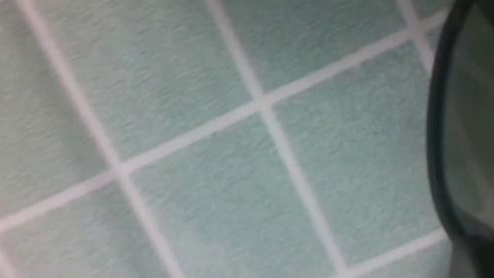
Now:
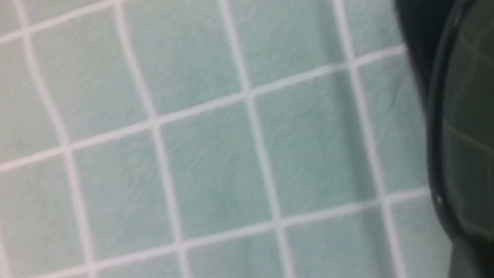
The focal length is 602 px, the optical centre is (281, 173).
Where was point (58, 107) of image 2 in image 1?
out of view
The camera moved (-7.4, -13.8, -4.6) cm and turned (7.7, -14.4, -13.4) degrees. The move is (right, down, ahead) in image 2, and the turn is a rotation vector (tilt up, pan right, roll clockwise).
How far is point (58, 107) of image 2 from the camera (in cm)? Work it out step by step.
Same point in image 1: out of view, so can't triangulate
Depth by eye ≈ 26.3 cm
